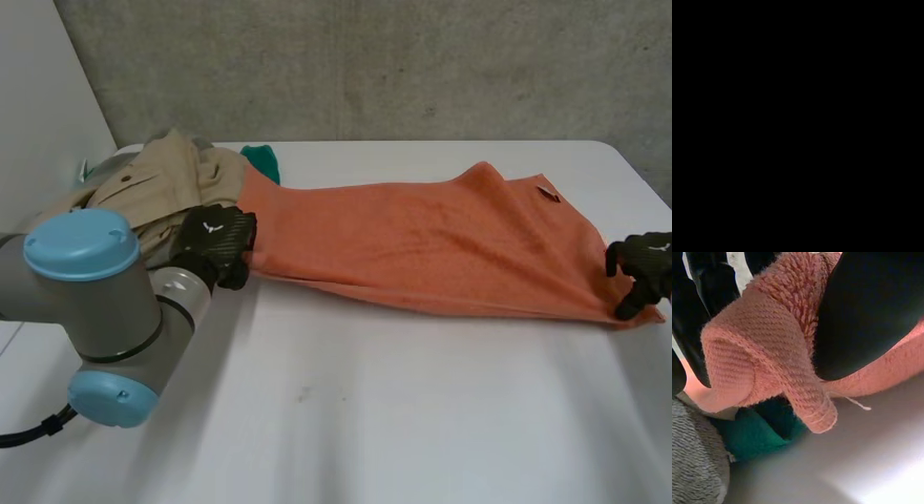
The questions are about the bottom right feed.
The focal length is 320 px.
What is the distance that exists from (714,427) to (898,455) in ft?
0.420

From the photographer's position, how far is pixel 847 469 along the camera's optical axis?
0.210 meters

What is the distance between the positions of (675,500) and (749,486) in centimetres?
6.4

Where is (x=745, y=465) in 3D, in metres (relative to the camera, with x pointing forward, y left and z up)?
(0.248, 0.041, -0.069)

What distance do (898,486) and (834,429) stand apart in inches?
2.92

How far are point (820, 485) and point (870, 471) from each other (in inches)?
1.27

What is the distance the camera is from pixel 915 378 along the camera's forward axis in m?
0.259

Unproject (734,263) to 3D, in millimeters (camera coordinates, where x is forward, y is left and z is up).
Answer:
(642, 128, 229)

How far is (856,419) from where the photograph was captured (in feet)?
0.819

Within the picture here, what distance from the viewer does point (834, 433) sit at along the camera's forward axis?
0.804 feet

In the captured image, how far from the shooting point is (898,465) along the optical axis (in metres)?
0.197

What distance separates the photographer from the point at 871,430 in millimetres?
233

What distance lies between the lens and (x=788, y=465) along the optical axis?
23.3cm

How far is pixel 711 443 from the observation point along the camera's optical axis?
0.717ft

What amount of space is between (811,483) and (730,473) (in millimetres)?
70

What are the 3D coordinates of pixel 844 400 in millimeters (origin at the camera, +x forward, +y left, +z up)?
(274, -37, -19)

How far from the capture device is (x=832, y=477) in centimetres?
20.9

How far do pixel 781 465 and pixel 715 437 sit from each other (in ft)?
0.173
